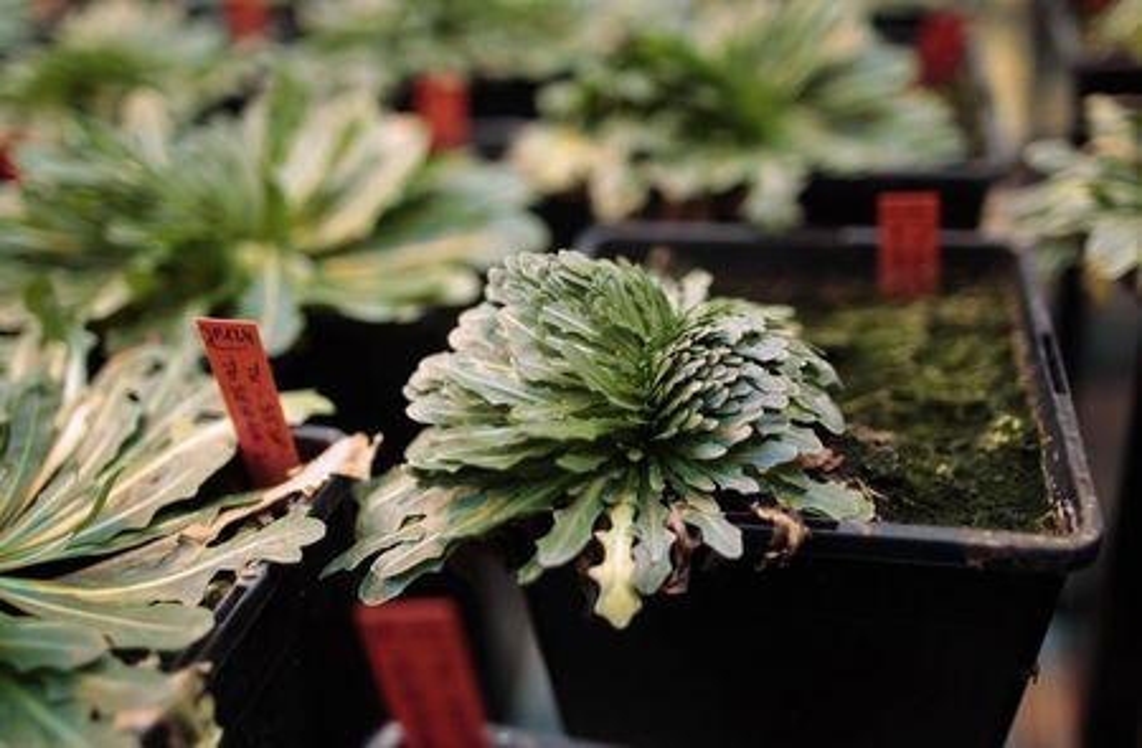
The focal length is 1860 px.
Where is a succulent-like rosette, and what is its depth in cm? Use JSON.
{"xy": [602, 429], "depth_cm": 41.0}
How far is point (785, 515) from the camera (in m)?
0.406
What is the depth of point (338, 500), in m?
0.443
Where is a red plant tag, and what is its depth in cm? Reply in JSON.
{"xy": [249, 396], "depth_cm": 44.1}
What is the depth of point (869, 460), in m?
0.442
